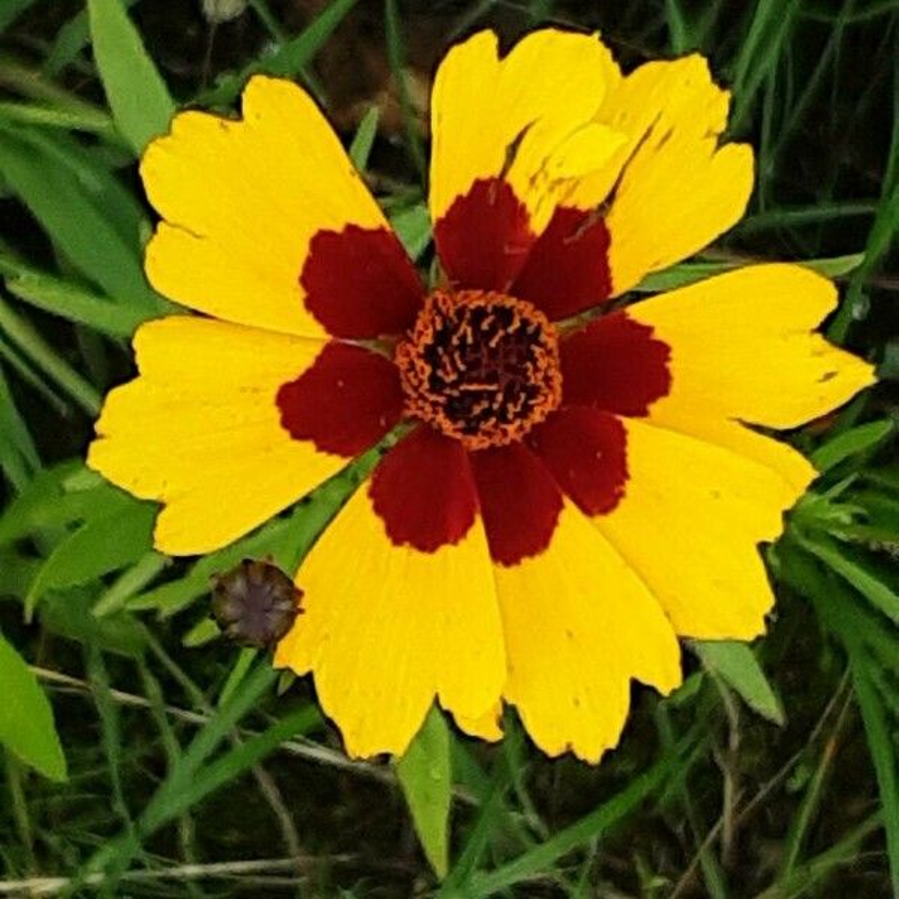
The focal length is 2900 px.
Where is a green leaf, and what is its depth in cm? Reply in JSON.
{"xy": [730, 265], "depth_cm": 17.4}
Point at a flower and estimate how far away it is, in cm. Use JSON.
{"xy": [492, 390], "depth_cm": 14.9}
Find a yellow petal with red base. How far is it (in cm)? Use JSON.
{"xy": [258, 212], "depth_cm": 14.6}
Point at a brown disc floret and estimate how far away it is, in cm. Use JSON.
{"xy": [480, 367], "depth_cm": 14.8}
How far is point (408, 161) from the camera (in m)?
0.20
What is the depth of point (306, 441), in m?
0.15
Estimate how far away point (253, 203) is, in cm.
14.6
